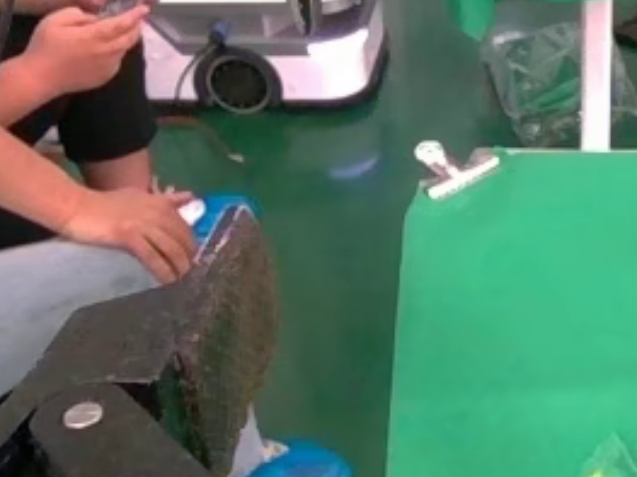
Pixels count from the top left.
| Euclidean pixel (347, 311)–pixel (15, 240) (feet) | 2.5 |
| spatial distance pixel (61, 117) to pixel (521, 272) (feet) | 4.4 |
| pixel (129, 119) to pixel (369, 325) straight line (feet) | 2.0 |
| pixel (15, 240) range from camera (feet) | 5.3 |
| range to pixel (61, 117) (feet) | 6.6 |
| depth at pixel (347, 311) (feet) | 7.1 |
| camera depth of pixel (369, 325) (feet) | 7.0 |
